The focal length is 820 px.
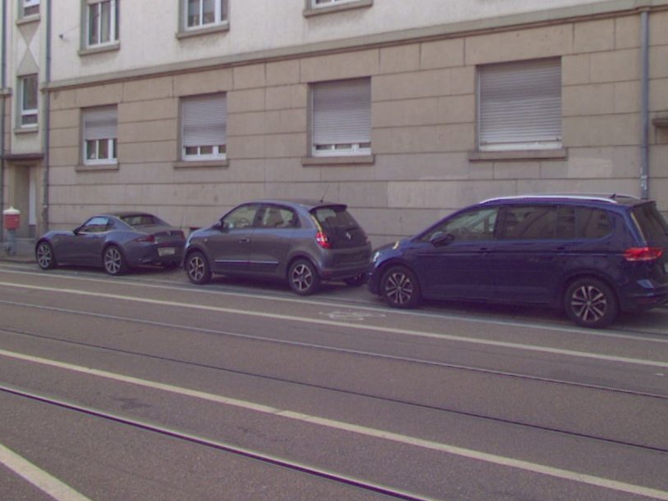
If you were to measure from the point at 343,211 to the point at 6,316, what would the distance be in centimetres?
596

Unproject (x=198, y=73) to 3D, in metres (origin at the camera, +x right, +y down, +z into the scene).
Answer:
(-3.39, -4.29, 19.97)

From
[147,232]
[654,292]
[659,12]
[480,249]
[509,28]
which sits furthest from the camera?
[147,232]

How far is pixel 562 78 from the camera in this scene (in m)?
14.5

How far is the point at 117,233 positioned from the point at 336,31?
246 inches

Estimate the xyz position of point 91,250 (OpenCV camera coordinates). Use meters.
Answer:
(-4.97, -0.02, 16.61)

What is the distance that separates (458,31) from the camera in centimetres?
1561

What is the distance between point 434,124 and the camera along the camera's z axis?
52.9 ft

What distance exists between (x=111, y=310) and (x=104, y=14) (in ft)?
47.7

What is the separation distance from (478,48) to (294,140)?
4.78 metres

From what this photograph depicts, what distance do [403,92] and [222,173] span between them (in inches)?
210

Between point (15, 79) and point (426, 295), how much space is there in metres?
18.0

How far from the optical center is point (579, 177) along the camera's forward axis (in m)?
14.5

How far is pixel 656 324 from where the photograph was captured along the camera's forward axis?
10691mm

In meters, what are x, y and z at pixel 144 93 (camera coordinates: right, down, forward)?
(-5.02, -4.01, 21.16)

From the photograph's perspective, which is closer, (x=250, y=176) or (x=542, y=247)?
(x=542, y=247)

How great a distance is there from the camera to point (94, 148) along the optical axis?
2334cm

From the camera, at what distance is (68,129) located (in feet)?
75.8

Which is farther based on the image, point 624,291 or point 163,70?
point 163,70

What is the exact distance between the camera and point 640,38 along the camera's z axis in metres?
13.7

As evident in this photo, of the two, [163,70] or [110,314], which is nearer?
[110,314]

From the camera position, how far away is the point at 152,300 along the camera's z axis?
41.3ft

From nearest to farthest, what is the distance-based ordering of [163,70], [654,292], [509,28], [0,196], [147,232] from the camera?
1. [654,292]
2. [509,28]
3. [147,232]
4. [163,70]
5. [0,196]
